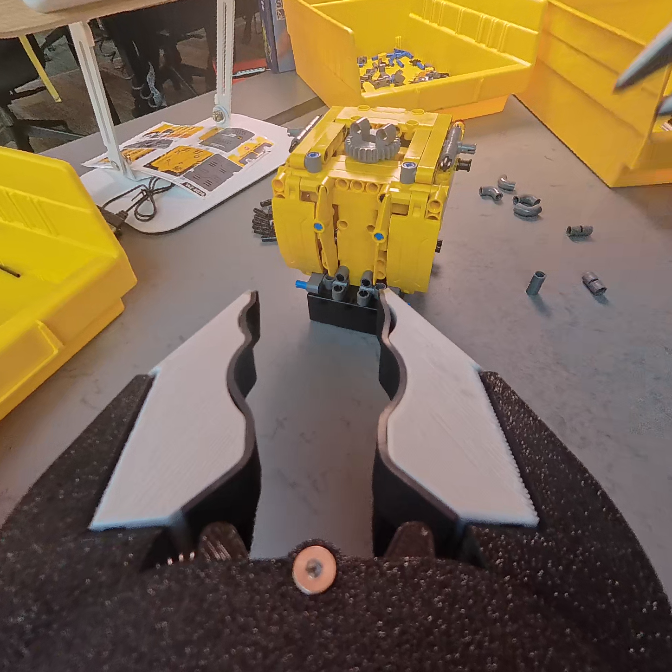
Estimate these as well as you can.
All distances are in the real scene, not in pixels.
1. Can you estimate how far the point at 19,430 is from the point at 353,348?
201 millimetres
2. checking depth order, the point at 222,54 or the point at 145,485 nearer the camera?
The point at 145,485
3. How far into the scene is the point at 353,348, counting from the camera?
241 millimetres
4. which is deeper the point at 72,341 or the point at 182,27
The point at 182,27
